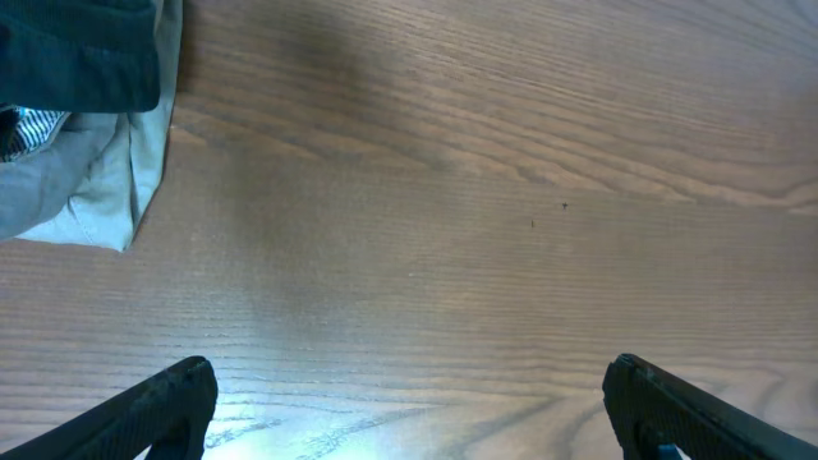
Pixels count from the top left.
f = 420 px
Query: Please say whether the dark cloth at 78,49 lies to the right of the robot's hand.
Result: no
Query: What advance is still needed to bring the fingertips level with the dark cloth at 78,49?
Result: About 5.2 in.
